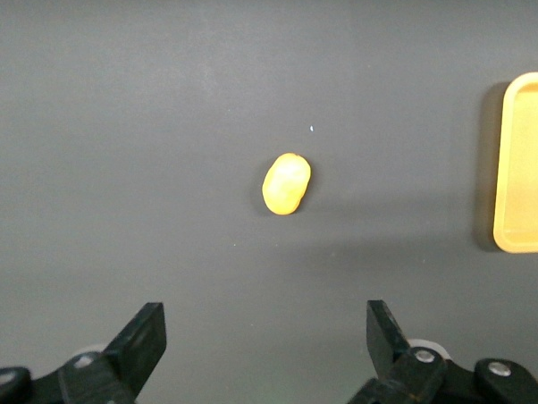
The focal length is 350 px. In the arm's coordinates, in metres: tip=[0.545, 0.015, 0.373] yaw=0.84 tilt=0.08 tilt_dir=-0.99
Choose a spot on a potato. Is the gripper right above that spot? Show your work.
Potato: at (287, 180)
Spot straight below the gripper: (286, 197)
Error right in the image ≈ 0.001 m
Error up in the image ≈ 0.025 m
Image right, in the arm's axes = (cos(yaw), sin(yaw)) = (cos(0.84), sin(0.84)) = (0.667, 0.745)
Image up, in the arm's axes = (-sin(yaw), cos(yaw)) = (-0.745, 0.667)
Move = error right × image right + error up × image up = 0.001 × (0.667, 0.745) + 0.025 × (-0.745, 0.667) = (-0.018, 0.017) m
Goal = tip + move = (0.545, 0.015) + (-0.018, 0.017) = (0.527, 0.032) m
Distance to move = √((-0.018)² + 0.017²) = 0.025 m
Lined up (within 0.02 m)? 0.025 ≥ 0.02, so no
